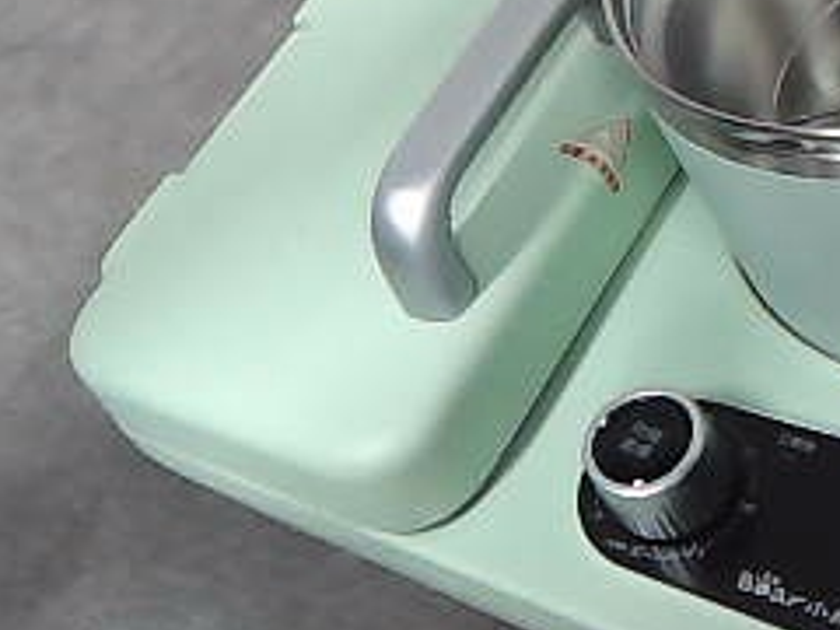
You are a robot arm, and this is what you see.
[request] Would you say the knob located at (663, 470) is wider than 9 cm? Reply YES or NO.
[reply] NO.
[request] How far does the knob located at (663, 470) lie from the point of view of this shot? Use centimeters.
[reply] 39.1 cm.
